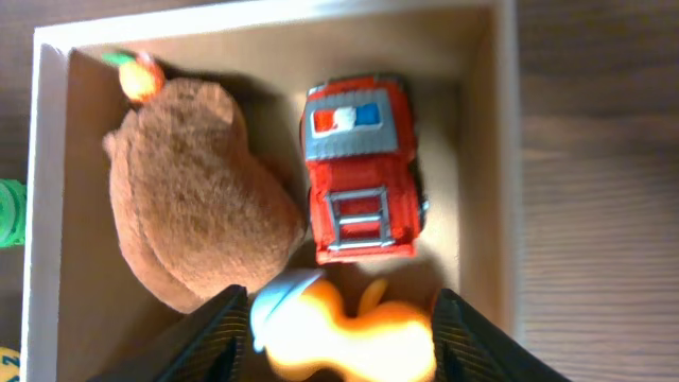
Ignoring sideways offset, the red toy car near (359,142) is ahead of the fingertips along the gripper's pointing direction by 2.9 inches.
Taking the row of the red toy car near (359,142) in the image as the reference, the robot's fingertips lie below it.
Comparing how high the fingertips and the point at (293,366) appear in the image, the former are higher.
